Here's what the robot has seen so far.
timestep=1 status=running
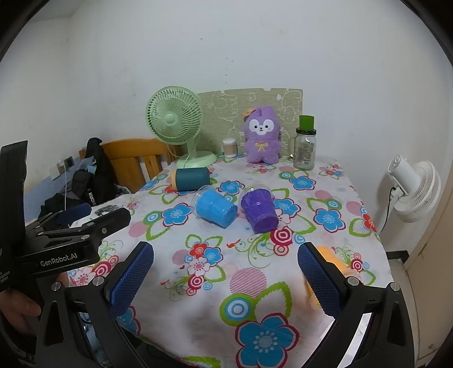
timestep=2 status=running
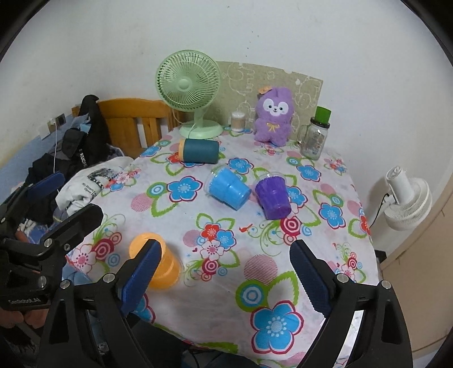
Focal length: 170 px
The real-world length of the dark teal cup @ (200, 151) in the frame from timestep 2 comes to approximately 113 mm.
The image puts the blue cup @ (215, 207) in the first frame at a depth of 353 mm.
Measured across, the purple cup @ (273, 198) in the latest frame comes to 65 mm.
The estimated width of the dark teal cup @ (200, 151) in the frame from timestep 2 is 68 mm.
